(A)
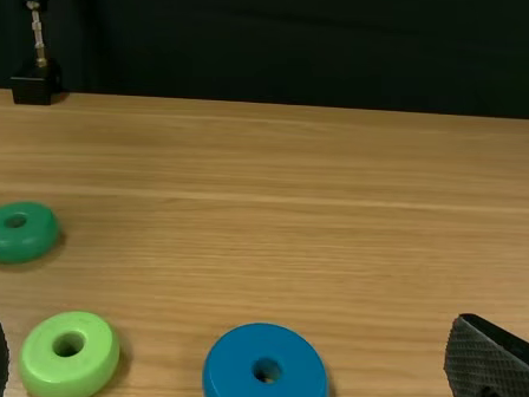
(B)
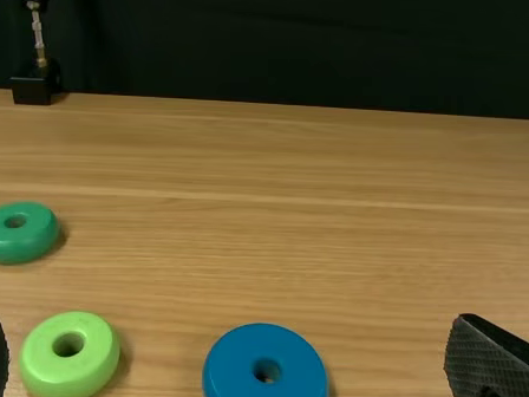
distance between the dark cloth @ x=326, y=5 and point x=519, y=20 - 10.7in
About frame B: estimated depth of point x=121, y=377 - 10.2in
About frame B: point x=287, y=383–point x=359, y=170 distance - 11.3in
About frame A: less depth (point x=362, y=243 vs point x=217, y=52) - Point x=362, y=243
